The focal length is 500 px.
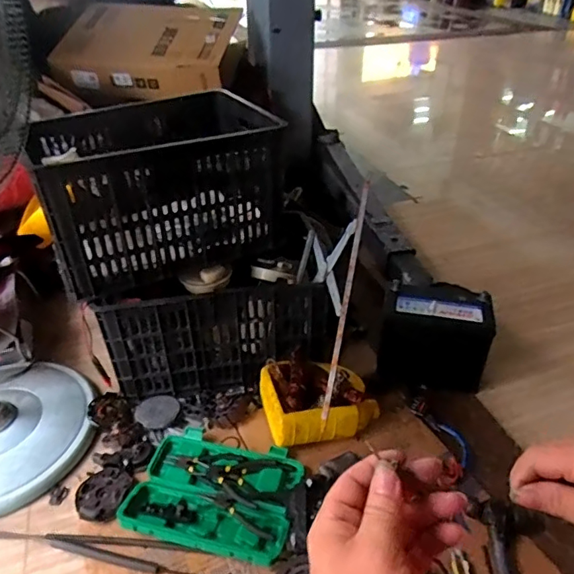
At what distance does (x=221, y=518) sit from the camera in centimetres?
90.7

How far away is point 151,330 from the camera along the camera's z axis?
105.4 centimetres

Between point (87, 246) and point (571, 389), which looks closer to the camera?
point (87, 246)

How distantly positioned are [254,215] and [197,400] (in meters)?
0.428

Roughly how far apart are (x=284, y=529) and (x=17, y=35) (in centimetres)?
91.7

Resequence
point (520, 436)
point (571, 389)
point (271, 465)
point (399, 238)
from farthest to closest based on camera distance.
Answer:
1. point (399, 238)
2. point (571, 389)
3. point (520, 436)
4. point (271, 465)

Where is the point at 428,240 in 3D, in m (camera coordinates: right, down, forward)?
(0.508, -0.168, 1.814)

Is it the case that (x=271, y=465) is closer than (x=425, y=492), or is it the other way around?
(x=425, y=492)

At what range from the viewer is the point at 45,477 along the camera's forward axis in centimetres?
100.2

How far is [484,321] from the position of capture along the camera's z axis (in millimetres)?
1081

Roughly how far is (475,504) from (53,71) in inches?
71.80

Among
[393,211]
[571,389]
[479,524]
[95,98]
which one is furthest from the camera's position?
[393,211]

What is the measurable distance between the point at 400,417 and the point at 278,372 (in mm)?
291

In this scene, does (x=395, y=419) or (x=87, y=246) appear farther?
(x=395, y=419)

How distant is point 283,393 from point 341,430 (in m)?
0.139

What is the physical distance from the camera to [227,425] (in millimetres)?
1078

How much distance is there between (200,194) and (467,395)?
0.762 meters

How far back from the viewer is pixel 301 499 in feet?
2.863

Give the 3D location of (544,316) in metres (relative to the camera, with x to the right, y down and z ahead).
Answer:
(0.727, 0.083, 1.422)

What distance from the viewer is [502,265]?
66.70 inches

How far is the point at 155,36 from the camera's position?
1676 mm

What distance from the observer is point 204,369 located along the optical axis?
1.147 metres

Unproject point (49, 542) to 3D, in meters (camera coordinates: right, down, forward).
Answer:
(-0.421, 0.454, 0.894)
